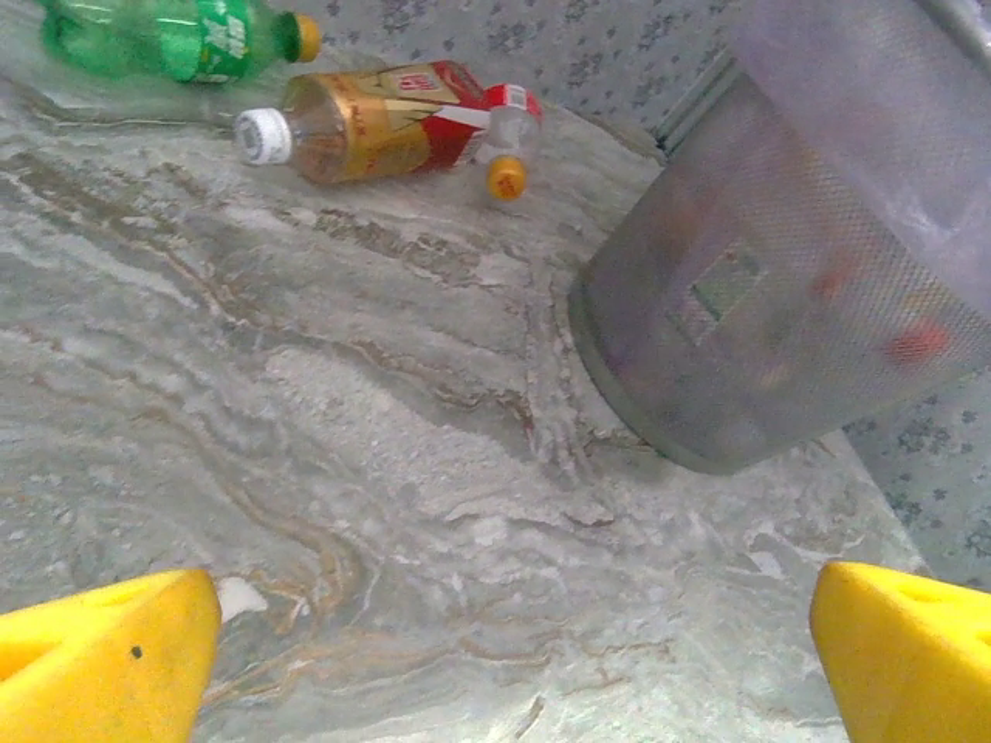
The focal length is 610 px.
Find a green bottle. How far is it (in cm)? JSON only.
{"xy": [149, 37], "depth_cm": 33.5}
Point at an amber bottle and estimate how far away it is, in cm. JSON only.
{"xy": [372, 121], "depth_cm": 37.1}
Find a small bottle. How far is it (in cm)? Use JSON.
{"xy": [513, 138], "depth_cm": 47.8}
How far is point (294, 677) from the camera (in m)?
0.248
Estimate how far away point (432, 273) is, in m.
0.417
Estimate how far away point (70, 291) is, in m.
0.281
